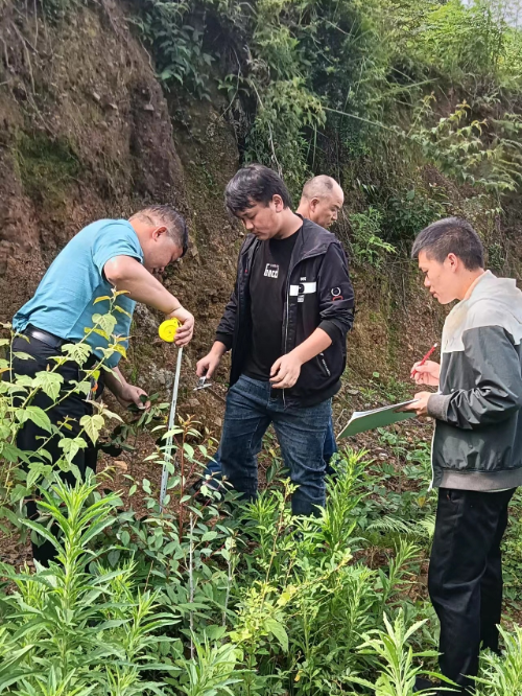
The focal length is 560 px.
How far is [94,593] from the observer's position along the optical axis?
155 centimetres

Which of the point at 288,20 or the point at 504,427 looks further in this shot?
the point at 288,20

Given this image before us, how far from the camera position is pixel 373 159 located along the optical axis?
802 cm

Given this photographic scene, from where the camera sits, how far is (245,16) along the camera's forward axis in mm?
5840

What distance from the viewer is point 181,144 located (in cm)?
575

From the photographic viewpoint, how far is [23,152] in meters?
4.36

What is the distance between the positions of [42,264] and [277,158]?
3.07m

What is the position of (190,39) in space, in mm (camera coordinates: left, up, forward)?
(685, 2998, 5465)

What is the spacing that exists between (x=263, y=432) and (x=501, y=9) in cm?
807

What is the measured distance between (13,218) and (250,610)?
3.43 metres

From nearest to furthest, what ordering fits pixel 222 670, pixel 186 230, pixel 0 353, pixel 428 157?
pixel 222 670, pixel 186 230, pixel 0 353, pixel 428 157

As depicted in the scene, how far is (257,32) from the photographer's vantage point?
589 centimetres

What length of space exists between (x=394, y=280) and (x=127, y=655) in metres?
7.05

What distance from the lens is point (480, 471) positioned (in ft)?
8.02

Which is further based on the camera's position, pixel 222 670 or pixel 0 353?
pixel 0 353

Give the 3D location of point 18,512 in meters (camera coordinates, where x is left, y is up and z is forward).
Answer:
(0.90, -0.61, 2.08)

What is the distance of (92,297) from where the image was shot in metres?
2.76

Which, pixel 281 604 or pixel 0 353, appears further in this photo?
pixel 0 353

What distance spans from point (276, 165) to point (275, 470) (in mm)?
4049

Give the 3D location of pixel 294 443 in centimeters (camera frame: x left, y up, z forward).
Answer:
(-20, -55, 327)

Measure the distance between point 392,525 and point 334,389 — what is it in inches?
54.5

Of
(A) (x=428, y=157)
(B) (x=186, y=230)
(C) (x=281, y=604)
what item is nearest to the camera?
(C) (x=281, y=604)

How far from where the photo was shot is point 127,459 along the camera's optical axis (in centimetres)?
436
